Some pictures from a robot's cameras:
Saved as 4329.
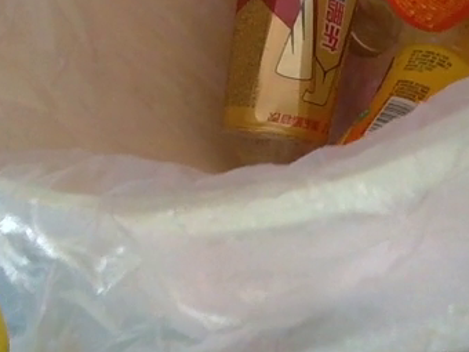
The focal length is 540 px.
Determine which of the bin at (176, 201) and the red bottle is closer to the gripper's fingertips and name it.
bin

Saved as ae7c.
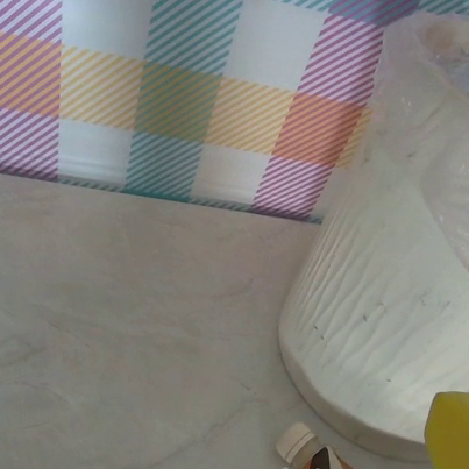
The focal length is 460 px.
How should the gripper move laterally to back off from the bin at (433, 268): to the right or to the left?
left

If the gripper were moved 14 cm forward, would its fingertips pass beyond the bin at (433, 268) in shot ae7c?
no

